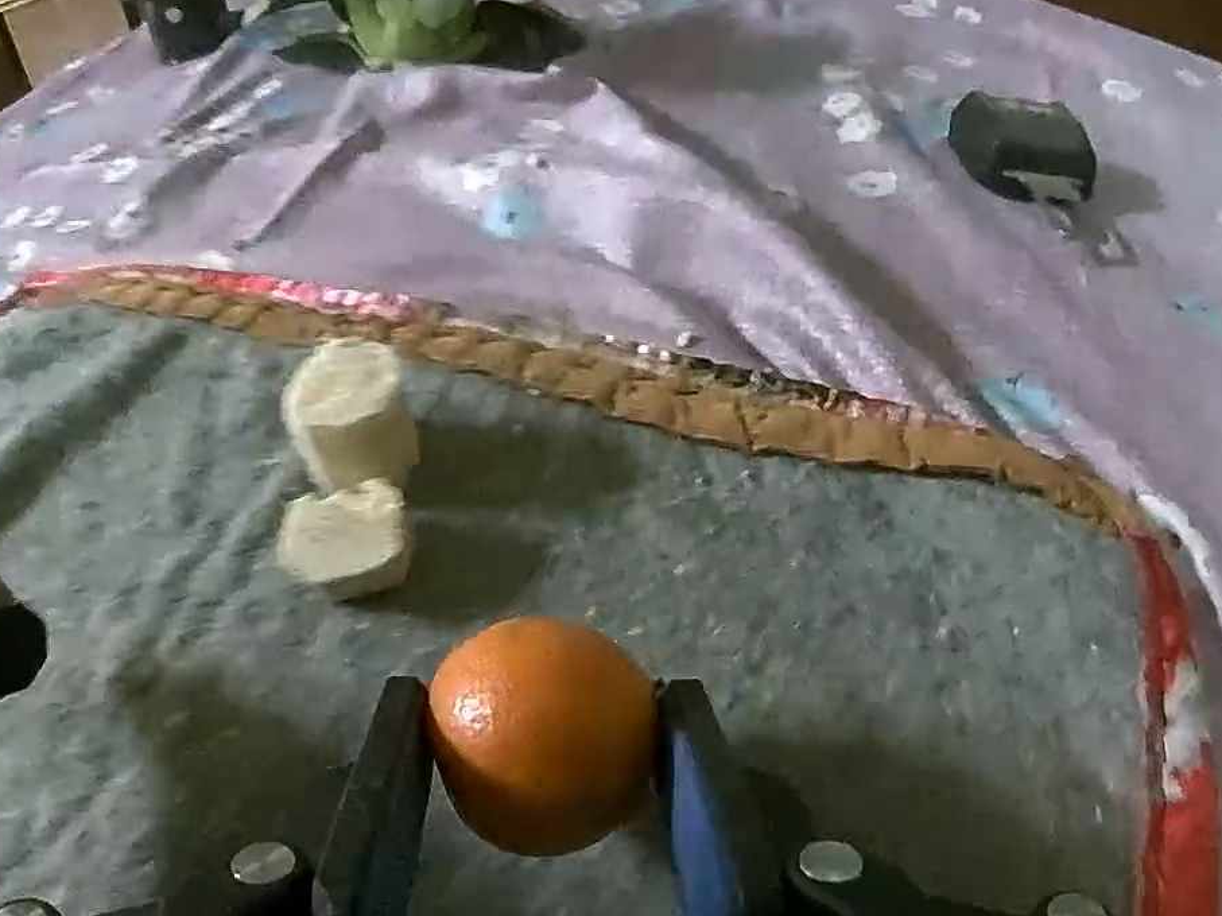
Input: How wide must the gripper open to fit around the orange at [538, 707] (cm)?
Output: ~3.0 cm.
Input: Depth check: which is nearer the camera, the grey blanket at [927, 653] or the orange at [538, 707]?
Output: The orange.
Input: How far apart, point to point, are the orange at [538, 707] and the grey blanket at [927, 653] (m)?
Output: ~0.083 m.
